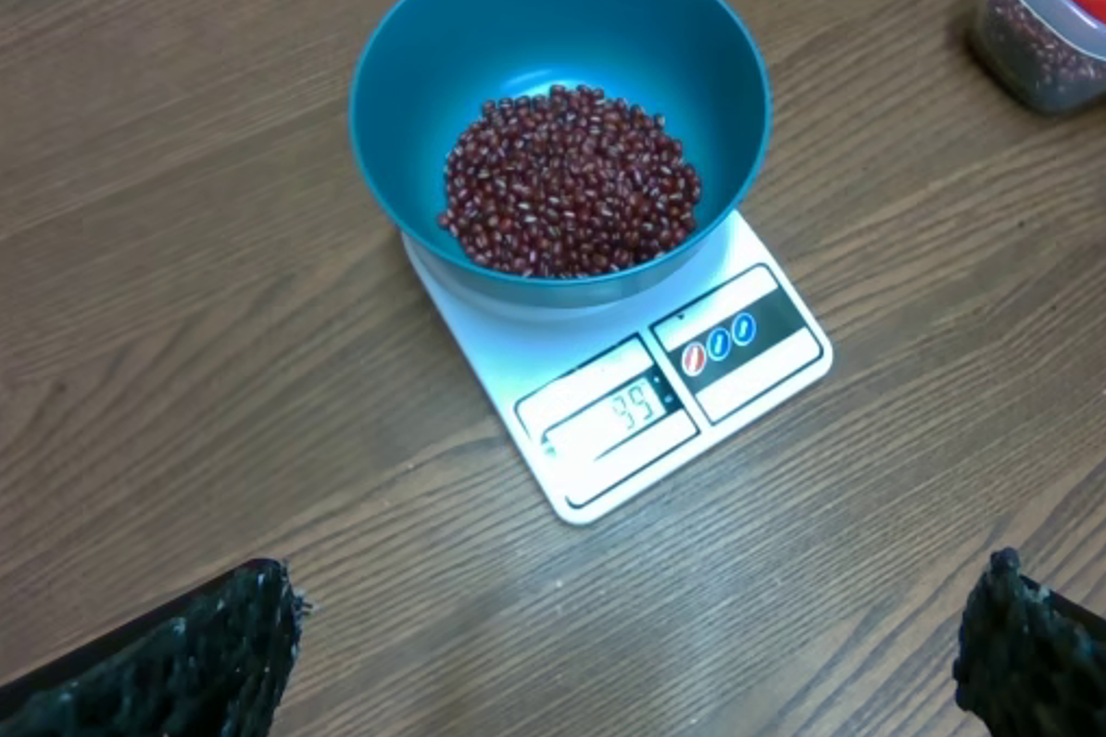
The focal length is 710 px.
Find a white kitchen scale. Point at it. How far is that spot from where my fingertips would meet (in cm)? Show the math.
Where the fingertips would meet: pixel (634, 601), depth ≈ 9.5 cm
White kitchen scale: pixel (626, 381), depth ≈ 32.8 cm
Ahead = object depth − fingertip depth = 32.8 − 9.5 = 23.3 cm
Right of the fingertips ≈ -0.6 cm
Down from the fingertips ≈ -2.0 cm
Total distance = √(ahead² + right² + down²) = √(23.3² + (-0.6)² + (-2.0)²) = 23.4 cm
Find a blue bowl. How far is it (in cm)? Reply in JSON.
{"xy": [511, 25], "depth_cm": 33.4}
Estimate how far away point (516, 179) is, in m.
0.327
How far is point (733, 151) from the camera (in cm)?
31.5
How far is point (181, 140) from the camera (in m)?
0.389
